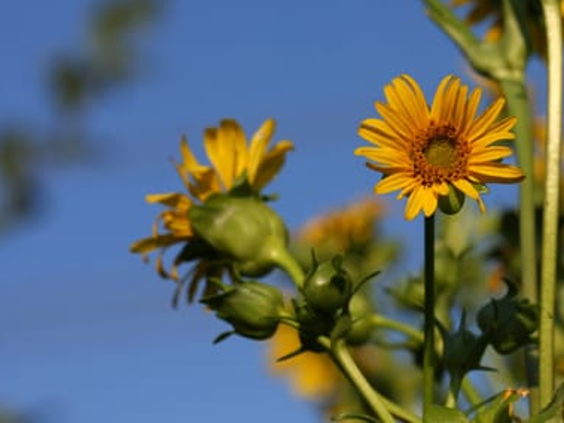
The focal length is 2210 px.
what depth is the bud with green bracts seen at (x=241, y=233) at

roughly 87.9 cm

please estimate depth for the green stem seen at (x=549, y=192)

roughly 78.6 cm

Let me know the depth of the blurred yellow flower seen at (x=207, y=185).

roughly 90.5 cm

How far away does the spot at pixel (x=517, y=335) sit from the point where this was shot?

roughly 78.4 cm

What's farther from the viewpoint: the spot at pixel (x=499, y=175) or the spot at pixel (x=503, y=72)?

the spot at pixel (x=503, y=72)

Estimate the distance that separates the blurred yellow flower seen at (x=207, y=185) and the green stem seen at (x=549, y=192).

roughly 17.8 cm

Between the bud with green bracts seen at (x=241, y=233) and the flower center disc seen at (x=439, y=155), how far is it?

roughly 16.7 cm

